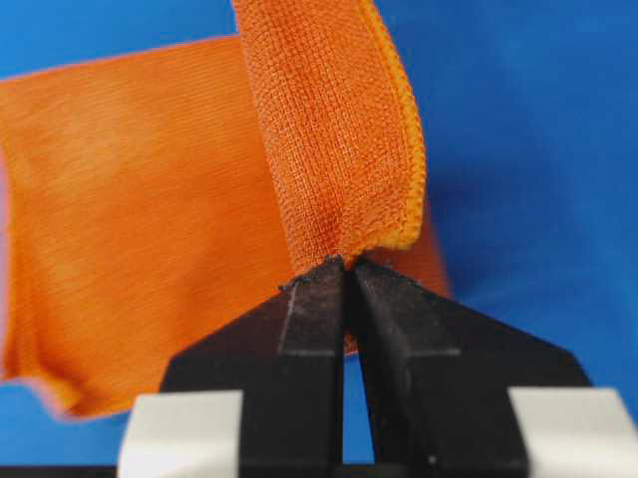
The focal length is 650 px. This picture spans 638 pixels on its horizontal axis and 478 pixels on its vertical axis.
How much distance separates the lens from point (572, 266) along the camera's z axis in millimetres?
255

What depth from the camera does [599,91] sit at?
0.28 metres

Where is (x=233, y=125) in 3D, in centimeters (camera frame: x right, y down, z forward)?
(-3.3, -5.0, 26.4)

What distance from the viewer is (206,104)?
267mm

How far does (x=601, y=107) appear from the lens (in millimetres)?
274

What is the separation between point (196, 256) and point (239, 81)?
0.08m

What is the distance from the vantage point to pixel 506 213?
0.26 metres

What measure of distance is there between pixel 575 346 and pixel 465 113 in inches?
4.15

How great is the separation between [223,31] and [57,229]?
0.11 meters

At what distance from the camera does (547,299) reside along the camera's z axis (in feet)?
0.83

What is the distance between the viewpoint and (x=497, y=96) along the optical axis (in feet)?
0.91

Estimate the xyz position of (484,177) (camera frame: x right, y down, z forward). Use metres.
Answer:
(0.070, -0.029, 0.267)

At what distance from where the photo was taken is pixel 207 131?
0.26 metres

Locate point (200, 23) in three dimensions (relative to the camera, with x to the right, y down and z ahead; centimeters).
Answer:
(-5.1, -10.2, 29.2)

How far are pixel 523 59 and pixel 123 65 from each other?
0.17 meters

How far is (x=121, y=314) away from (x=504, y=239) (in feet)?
0.50

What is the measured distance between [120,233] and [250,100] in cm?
7.5

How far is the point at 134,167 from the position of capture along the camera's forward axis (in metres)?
0.26
